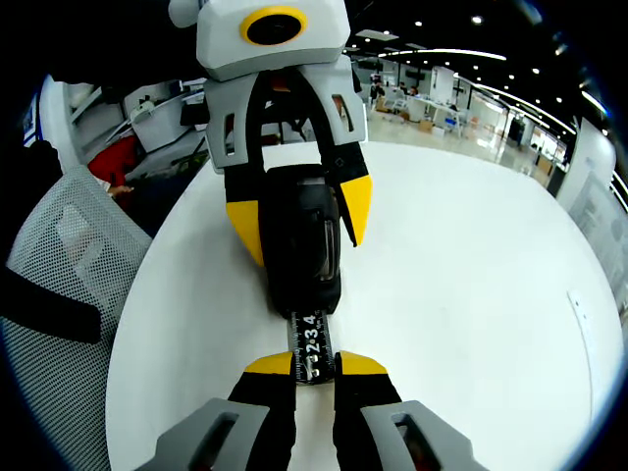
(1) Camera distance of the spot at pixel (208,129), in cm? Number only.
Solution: 10.1
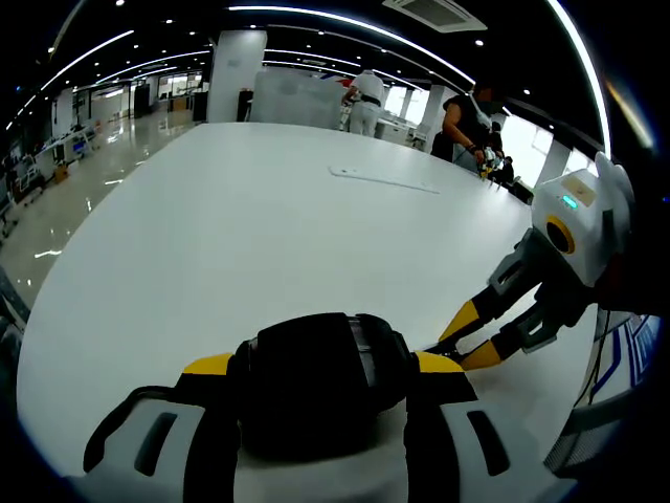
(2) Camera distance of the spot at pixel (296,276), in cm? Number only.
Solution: 21.9
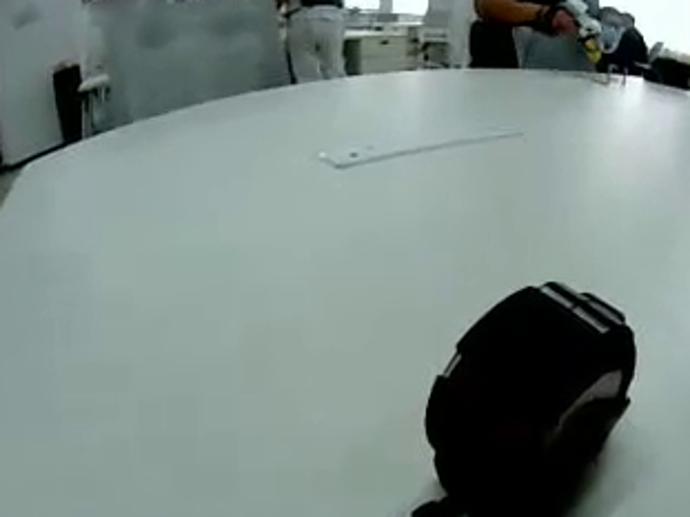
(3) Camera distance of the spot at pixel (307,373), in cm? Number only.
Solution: 26.0
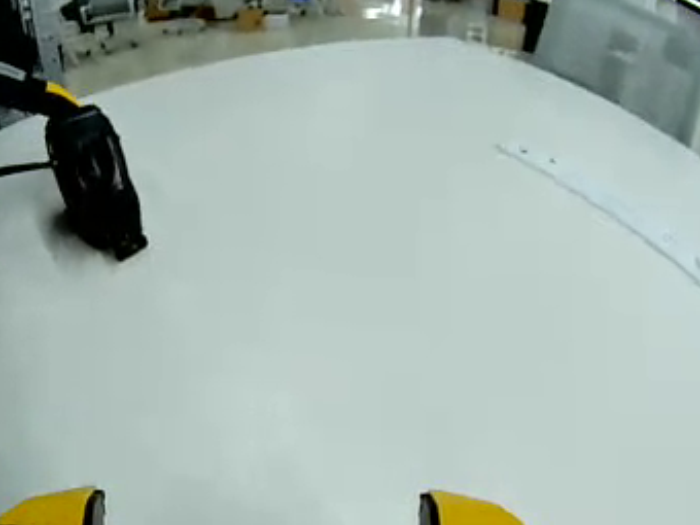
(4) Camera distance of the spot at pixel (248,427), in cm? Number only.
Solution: 18.0
